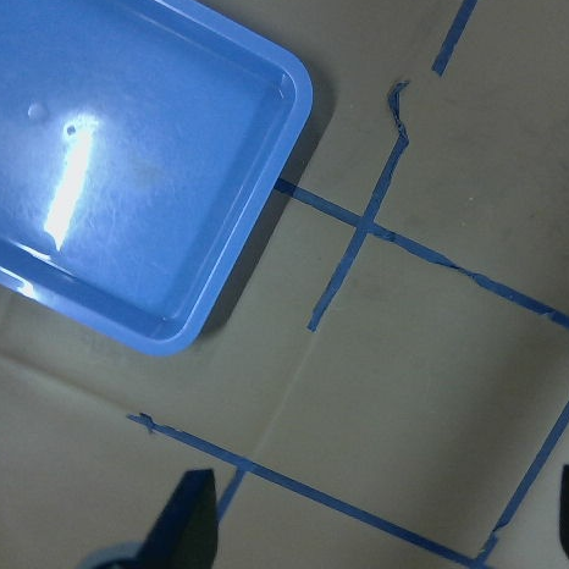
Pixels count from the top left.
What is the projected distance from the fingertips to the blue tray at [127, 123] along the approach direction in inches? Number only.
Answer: 12.5
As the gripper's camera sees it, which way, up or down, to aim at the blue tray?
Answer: up
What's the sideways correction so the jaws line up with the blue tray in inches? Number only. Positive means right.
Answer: -7.4
